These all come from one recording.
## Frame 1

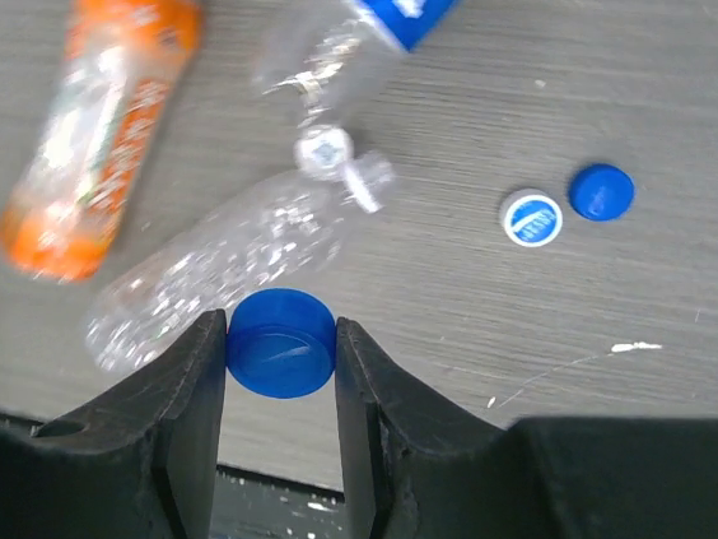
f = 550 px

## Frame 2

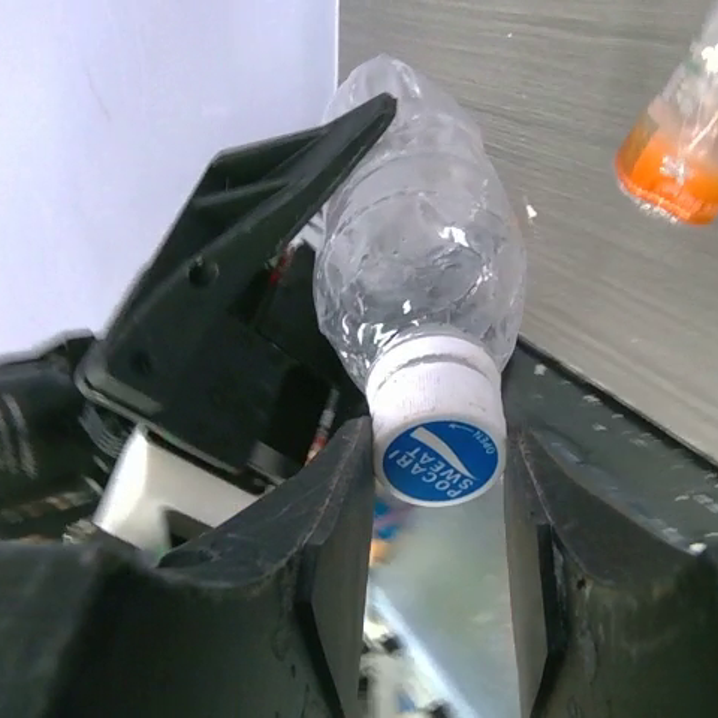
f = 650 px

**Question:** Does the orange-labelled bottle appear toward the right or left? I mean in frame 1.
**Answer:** left

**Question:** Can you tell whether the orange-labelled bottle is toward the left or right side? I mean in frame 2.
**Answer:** right

